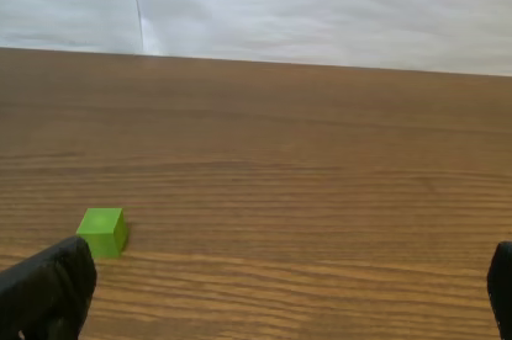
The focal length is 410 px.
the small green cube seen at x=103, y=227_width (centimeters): 3.4
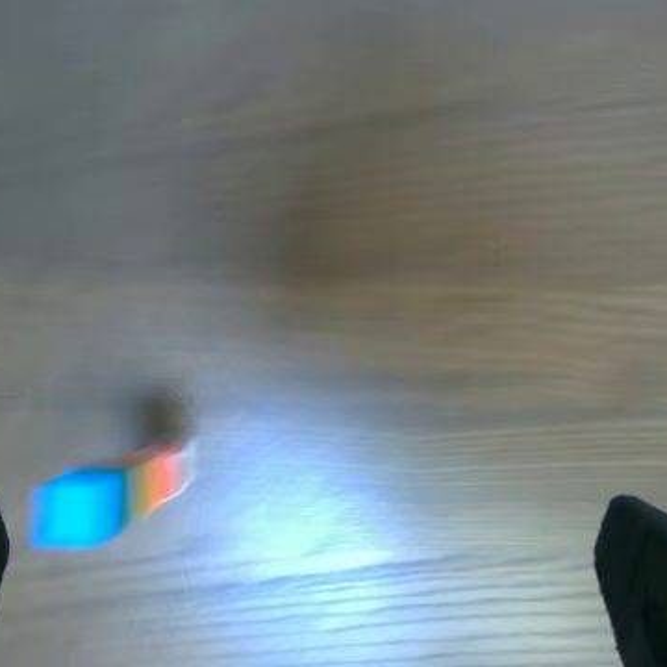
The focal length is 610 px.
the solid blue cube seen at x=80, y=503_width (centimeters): 3.8
